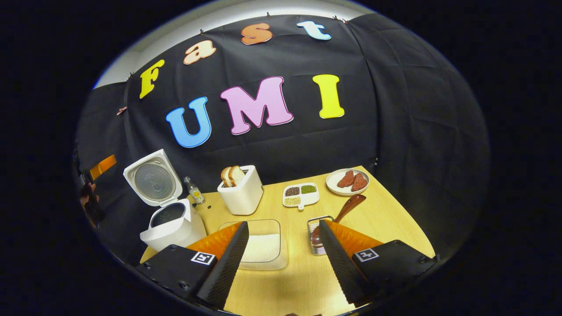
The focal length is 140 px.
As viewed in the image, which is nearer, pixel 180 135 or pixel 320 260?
pixel 320 260

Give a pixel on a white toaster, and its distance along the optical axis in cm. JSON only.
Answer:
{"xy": [241, 191], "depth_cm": 50.6}

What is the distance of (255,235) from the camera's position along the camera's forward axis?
1.338ft

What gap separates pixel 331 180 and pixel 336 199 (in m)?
0.139

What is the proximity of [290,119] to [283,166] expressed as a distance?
31.3 centimetres

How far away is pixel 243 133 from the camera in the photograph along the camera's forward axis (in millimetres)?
734

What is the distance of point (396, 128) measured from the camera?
62.5cm

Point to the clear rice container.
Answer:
(263,248)

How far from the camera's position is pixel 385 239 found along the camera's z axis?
26.4 centimetres

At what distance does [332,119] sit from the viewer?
0.723 m

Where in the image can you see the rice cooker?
(169, 221)

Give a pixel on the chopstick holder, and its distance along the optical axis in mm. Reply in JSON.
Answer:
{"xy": [317, 250], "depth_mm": 283}

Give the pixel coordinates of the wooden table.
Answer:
(395, 219)

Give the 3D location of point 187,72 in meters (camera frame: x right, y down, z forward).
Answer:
(-0.572, -0.615, 0.533)

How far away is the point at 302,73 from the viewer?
0.610 meters

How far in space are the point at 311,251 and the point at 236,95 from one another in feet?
2.725

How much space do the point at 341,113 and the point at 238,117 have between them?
58.1 cm

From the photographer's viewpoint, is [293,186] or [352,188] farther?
[293,186]

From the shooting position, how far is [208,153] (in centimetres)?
75.8

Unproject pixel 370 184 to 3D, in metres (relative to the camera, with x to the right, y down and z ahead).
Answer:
(0.399, 0.116, 0.529)

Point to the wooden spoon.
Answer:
(342, 210)

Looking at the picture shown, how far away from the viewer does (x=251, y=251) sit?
353 mm
